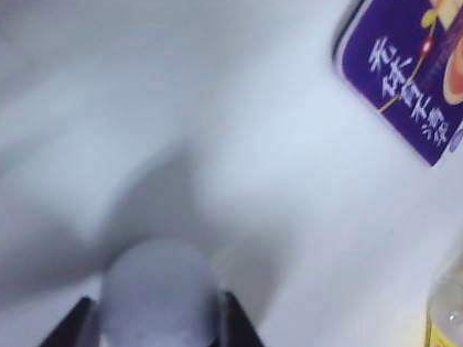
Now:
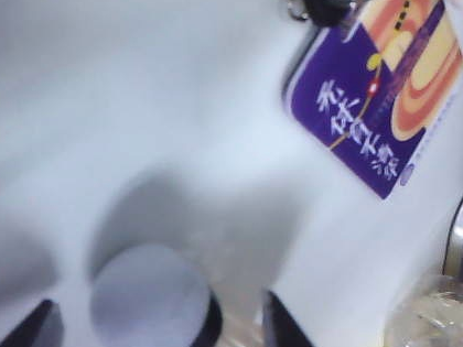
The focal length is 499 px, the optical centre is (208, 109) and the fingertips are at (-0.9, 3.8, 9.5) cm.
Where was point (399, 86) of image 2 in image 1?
[453, 45]
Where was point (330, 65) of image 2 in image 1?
[383, 21]
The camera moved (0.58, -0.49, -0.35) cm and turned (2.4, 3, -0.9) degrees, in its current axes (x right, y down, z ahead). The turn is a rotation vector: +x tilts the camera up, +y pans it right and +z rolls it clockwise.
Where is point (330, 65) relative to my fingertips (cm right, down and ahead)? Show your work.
Match in image 1: (383, 21)
Lens distortion: small
Without the rotation = (383, 21) rotated by (-2.4, -3, 0.9) degrees = (354, 46)
Disparity in x = 354 - 330 = 24 px
Pixels from centre = 354 - 208 = 146 px
Depth = (focal length × move right - pixels from centre × move ahead) / disparity = (499 × 0.58 - 146 × (-0.35)) / 24 = (289.42 - (-51.1)) / 24 = 340.52 / 24 = 14.2 cm
Right of the camera = (x - centre x) × depth / focal length = (330 - 208) × 14.2 / 499 = 3.5 cm
Down from the camera = (y - centre y) × depth / focal length = (65 - 109) × 14.2 / 499 = -1.3 cm
From the fingertips = (right, down, depth) - fingertips = (3.5, -1.3, 14.2) - (-0.9, 3.8, 9.5) = (4.4, -5.1, 4.7) cm
Would the fingertips close on that exact spot? no
